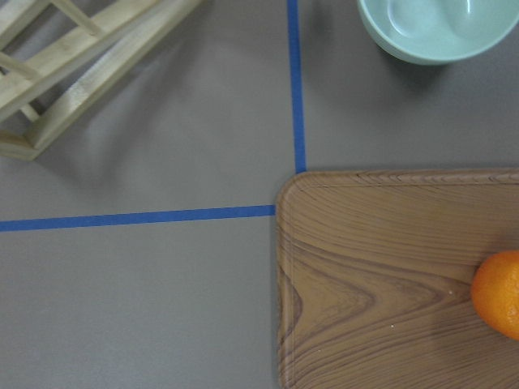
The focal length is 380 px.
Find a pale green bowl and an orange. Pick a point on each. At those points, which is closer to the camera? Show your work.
Pale green bowl: pixel (420, 32), depth ~ 33.9 cm
Orange: pixel (495, 291), depth ~ 29.1 cm
Comparison: 29.1 < 33.9
Closer to the camera: orange
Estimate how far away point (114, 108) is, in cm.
35.5
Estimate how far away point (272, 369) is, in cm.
34.7
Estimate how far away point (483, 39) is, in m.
0.303
